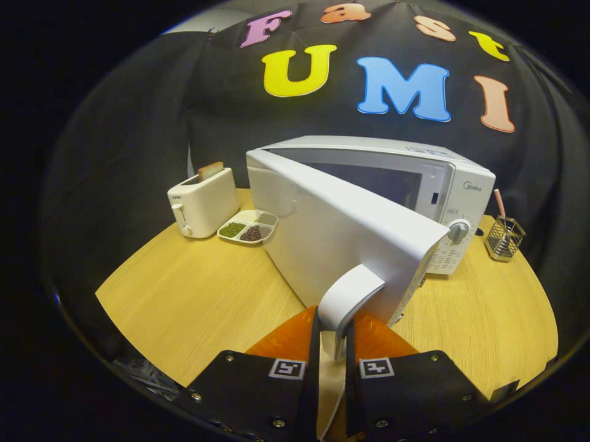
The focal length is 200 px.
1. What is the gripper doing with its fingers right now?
It is gripping the white handle on the microwave door.
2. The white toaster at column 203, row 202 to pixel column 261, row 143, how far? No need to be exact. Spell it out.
Forty-four centimetres
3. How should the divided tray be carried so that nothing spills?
Keep it level and move slowly
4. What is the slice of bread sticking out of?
The toaster
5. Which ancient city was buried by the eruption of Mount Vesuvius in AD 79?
Pompeii
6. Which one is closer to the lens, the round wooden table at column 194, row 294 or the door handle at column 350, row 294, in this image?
The door handle
